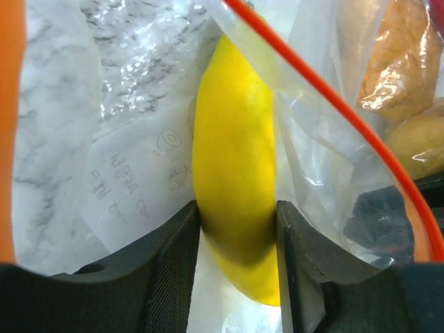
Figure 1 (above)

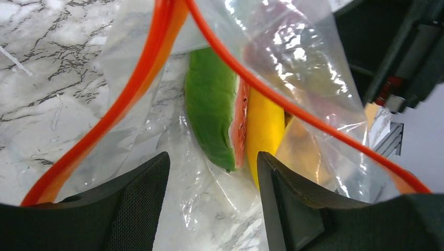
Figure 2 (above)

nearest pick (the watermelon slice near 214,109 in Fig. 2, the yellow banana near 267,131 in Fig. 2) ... The watermelon slice.
